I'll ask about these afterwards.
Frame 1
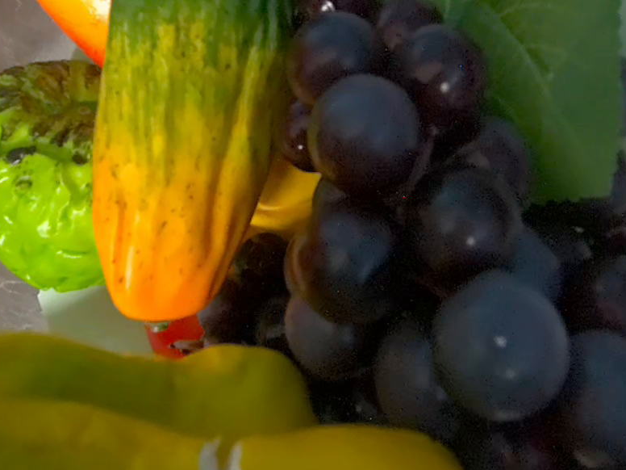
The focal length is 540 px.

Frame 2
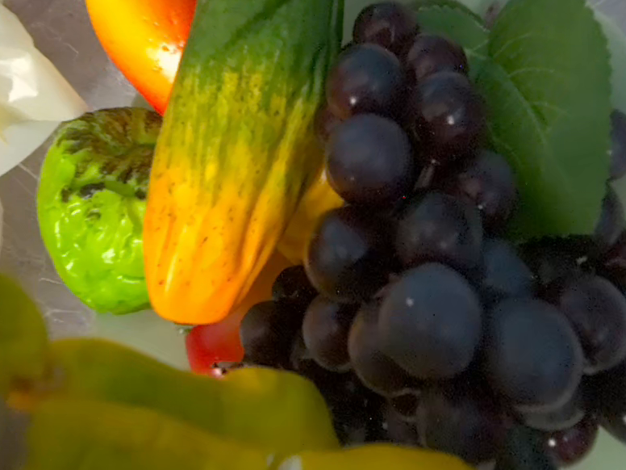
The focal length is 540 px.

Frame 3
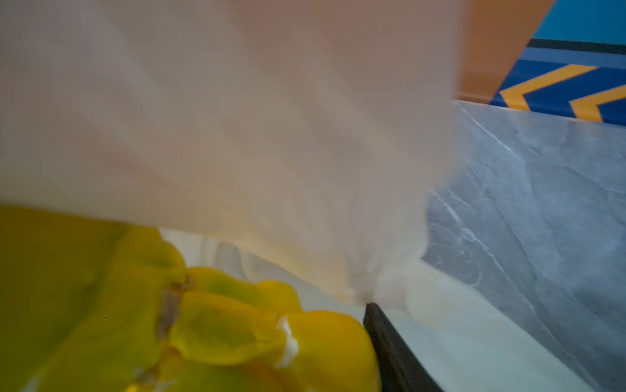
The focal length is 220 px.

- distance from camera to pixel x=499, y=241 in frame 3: 25.4 centimetres.
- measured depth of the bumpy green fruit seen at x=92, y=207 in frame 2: 17.7 centimetres.
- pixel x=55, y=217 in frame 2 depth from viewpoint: 18.3 centimetres.
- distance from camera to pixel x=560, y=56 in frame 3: 27.9 centimetres.
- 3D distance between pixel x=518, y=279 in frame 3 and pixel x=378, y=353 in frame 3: 26.5 centimetres.
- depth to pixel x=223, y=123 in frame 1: 12.1 centimetres.
